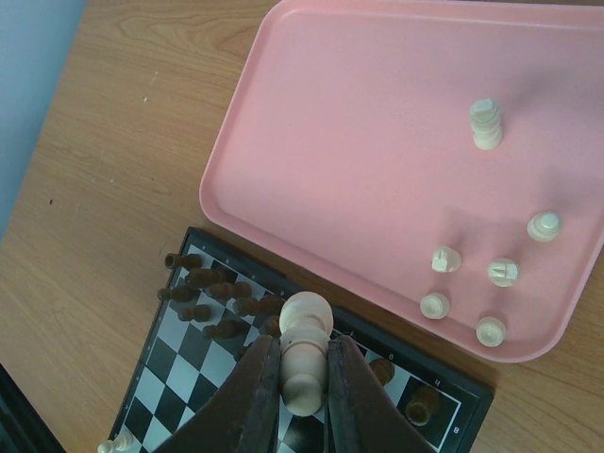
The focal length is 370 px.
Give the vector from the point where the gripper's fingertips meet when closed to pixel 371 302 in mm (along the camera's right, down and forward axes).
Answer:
(50, 22, 176)

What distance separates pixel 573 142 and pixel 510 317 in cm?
11.4

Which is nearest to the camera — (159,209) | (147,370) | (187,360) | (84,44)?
(187,360)

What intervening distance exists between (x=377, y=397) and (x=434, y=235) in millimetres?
211

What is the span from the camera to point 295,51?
0.338 meters

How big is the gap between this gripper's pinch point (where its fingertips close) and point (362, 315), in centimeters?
18.7

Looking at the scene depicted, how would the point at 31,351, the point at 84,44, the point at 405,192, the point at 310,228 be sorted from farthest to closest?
the point at 84,44
the point at 31,351
the point at 310,228
the point at 405,192

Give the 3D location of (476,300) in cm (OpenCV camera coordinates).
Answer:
(11.3, 4.8, 23.8)

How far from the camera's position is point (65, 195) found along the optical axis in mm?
497

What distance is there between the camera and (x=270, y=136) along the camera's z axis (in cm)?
33.9

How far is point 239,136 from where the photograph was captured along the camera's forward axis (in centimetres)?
35.7

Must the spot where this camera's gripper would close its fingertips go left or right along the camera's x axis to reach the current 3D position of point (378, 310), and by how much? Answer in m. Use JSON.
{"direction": "right", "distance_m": 0.054}

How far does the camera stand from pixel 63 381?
443mm

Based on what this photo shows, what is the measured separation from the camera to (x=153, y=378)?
351 millimetres

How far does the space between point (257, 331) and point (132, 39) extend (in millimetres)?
411

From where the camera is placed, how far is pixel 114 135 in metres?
0.461

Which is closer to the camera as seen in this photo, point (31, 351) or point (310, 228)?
point (310, 228)

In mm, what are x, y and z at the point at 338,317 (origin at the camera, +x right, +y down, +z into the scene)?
(26, 67, 269)

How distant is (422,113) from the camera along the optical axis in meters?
0.272

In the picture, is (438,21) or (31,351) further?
(31,351)

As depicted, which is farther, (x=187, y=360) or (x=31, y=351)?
(x=31, y=351)

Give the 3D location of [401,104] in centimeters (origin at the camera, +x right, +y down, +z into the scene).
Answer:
(7.6, -9.3, 28.1)

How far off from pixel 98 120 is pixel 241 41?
0.778 feet

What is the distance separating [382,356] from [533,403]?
0.298ft

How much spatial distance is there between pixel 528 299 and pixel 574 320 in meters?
0.025

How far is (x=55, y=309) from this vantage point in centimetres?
47.1

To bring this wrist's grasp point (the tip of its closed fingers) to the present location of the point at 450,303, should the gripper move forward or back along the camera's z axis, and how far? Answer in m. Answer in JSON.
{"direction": "forward", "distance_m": 0.150}
